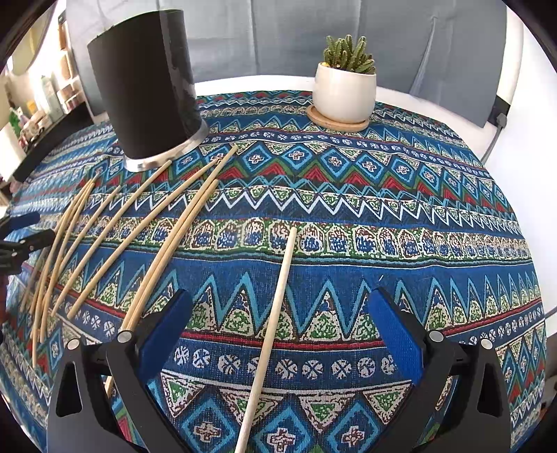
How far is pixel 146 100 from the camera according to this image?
14.3cm

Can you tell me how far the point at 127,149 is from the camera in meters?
0.182

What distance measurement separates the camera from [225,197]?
0.162m

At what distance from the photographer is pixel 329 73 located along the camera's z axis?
7.03 inches

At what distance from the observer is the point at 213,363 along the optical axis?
9.3 centimetres

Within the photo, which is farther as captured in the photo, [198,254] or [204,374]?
[198,254]

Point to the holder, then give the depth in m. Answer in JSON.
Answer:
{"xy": [146, 94], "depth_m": 0.138}

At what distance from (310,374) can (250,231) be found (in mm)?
95

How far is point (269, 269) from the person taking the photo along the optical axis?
125mm

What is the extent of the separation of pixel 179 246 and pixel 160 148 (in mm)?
122

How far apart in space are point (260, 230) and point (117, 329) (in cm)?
12.1

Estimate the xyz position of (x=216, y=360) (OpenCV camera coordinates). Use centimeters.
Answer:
(-3.2, 6.6, 9.4)

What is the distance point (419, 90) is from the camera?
12.34 inches

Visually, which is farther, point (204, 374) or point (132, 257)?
point (132, 257)

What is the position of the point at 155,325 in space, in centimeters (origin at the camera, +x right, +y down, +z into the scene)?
(-4.9, 3.8, 7.0)

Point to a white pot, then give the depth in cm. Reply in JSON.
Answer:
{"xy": [345, 90], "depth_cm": 18.6}

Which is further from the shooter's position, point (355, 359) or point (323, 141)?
point (323, 141)

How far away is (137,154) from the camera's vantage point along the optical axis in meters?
0.184
